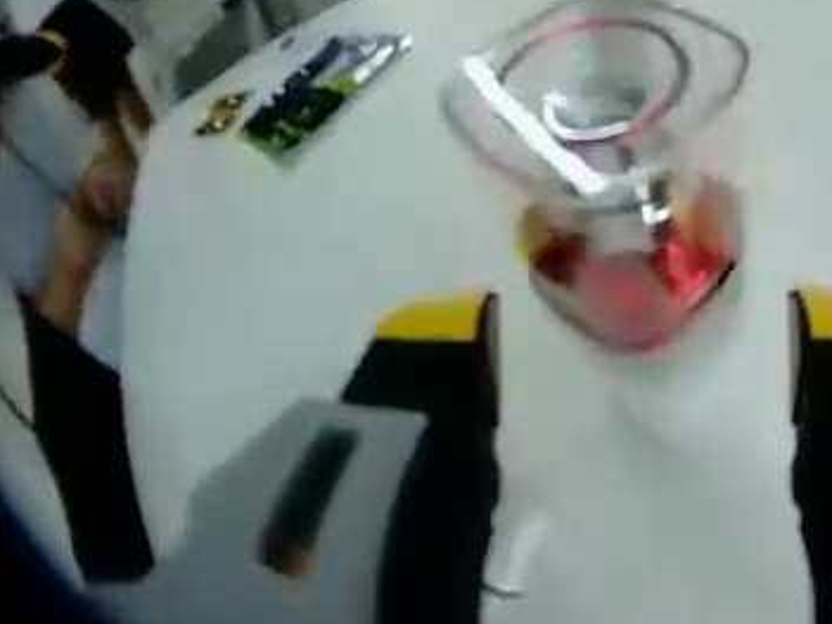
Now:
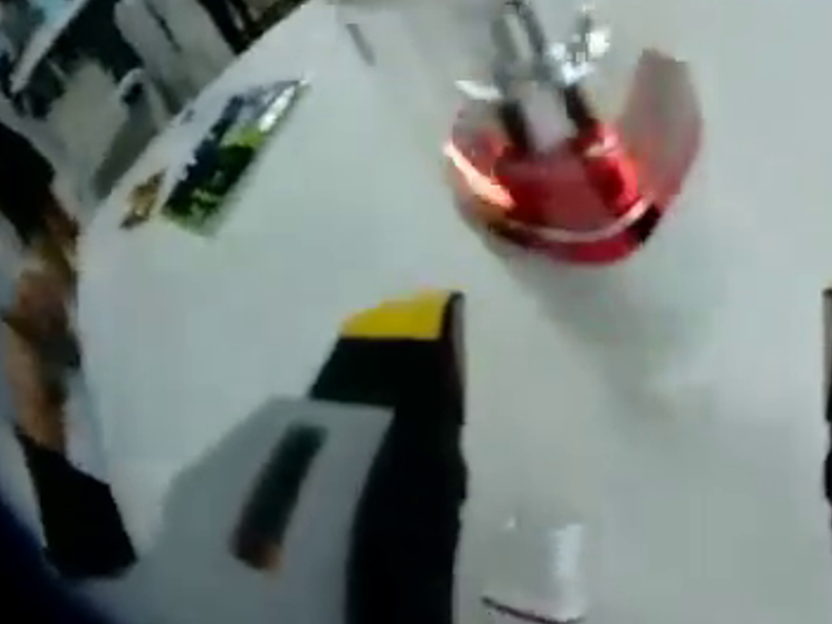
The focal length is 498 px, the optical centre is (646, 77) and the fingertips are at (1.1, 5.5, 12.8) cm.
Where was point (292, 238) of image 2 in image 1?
[364, 196]
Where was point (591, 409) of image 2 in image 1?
[596, 431]
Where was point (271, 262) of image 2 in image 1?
[339, 211]
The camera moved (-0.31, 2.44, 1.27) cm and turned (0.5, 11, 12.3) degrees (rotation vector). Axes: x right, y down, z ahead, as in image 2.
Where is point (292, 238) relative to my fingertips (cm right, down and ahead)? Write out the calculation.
Match in image 1: (364, 196)
Lens distortion: too large to triangulate
Depth ≈ 22.2 cm
Right of the camera ≈ -20.4 cm
Down from the camera ≈ 9.3 cm
Offset = (right, down, depth) - fingertips = (-20.4, 9.3, 22.2) - (1.1, 5.5, 12.8) = (-21.5, 3.8, 9.4) cm
Is that point where the fingertips would close? no
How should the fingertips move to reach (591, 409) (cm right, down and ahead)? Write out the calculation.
Match in image 1: (596, 431)
Lens distortion: too large to triangulate
Depth ≈ 14.7 cm
Right of the camera ≈ -2.0 cm
Down from the camera ≈ 11.8 cm
Offset = (right, down, depth) - fingertips = (-2.0, 11.8, 14.7) - (1.1, 5.5, 12.8) = (-3.1, 6.3, 1.9) cm
Is that point where the fingertips would close? no
